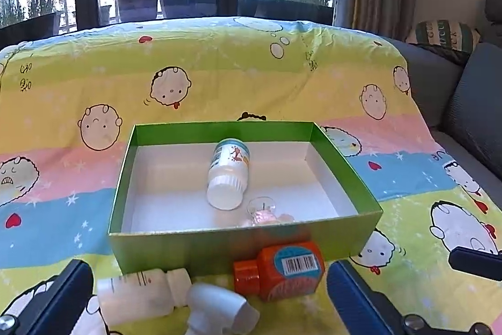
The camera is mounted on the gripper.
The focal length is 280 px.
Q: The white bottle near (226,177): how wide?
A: That'd be about 4.8 centimetres.
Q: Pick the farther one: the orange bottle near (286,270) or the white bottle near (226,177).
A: Looks like the white bottle.
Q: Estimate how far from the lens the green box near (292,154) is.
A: It's 43.7 centimetres away.
